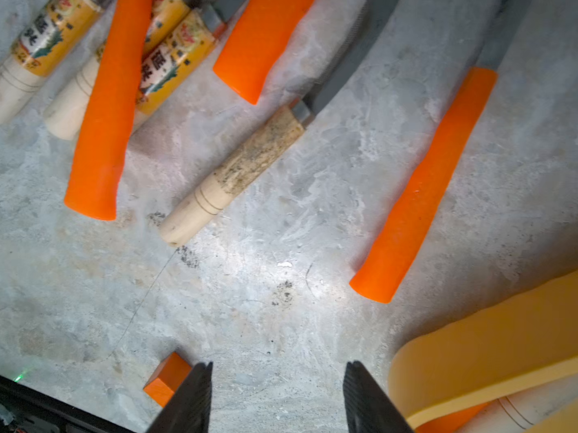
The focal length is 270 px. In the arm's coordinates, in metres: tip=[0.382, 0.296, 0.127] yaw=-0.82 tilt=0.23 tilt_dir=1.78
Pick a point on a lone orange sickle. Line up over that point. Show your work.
Lone orange sickle: at (421, 182)
Spot straight below the gripper: (306, 235)
Offset right in the image ≈ 0.069 m
Offset up in the image ≈ 0.044 m
Image right, in the arm's axes = (cos(yaw), sin(yaw)) = (cos(-0.82), sin(-0.82)) = (0.682, -0.731)
Image up, in the arm's axes = (-sin(yaw), cos(yaw)) = (0.731, 0.682)
Move = offset right × image right + offset up × image up = 0.069 × (0.682, -0.731) + 0.044 × (0.731, 0.682) = (0.079, -0.020) m
Target = tip + move = (0.382, 0.296) + (0.079, -0.020) = (0.461, 0.276) m
Length of the move = √(0.079² + (-0.020)²) = 0.081 m
Already lined up (within 0.02 m)? 0.081 ≥ 0.02, so no
